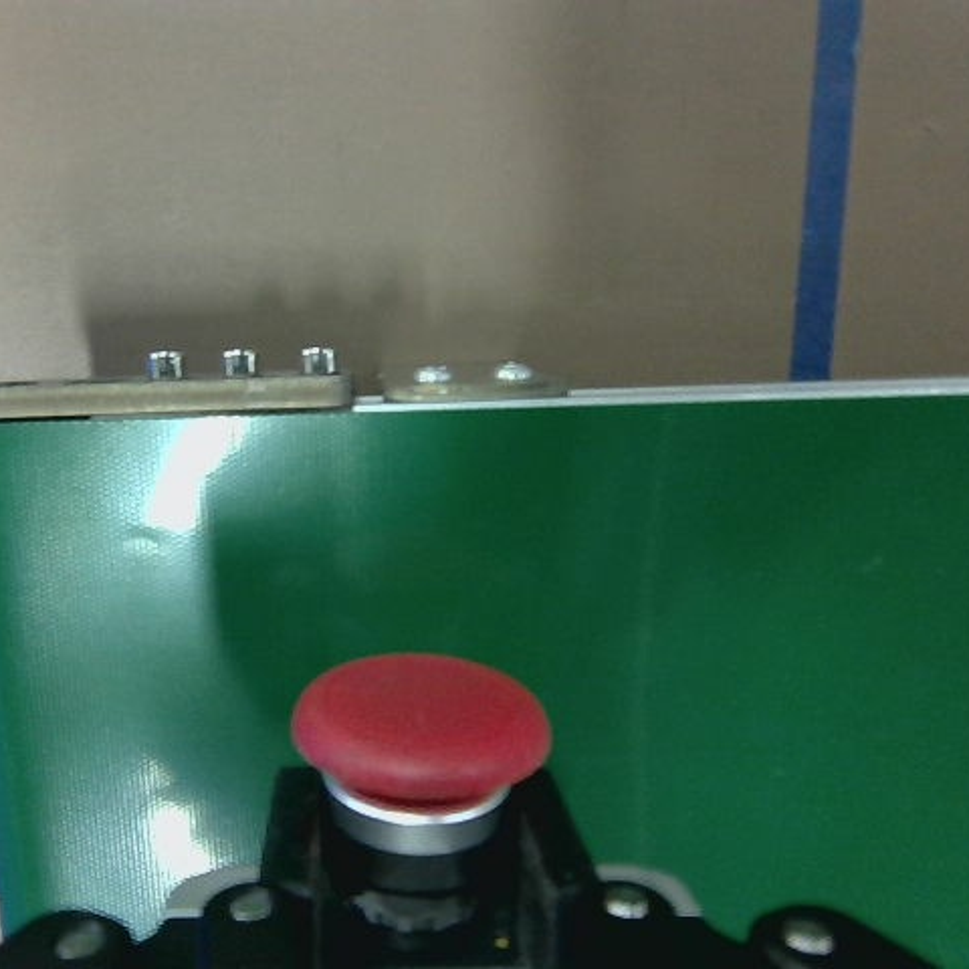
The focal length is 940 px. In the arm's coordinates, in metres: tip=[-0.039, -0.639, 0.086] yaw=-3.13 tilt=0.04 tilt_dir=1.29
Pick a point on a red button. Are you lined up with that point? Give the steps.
Red button: pixel (418, 731)
Going straight down, the gripper lands at: (427, 823)
Offset right in the image ≈ -0.003 m
Offset up in the image ≈ 0.023 m
Image right, in the arm's axes = (cos(yaw), sin(yaw)) = (cos(-3.13), sin(-3.13)) = (-1.000, -0.012)
Image up, in the arm's axes = (-sin(yaw), cos(yaw)) = (0.012, -1.000)
Move = offset right × image right + offset up × image up = -0.003 × (-1.000, -0.012) + 0.023 × (0.012, -1.000) = (0.003, -0.023) m
Goal = tip + move = (-0.039, -0.639) + (0.003, -0.023) = (-0.036, -0.662) m
Distance to move = √(0.003² + (-0.023)²) = 0.023 m
Lined up (within 0.02 m)? 0.023 ≥ 0.02, so no
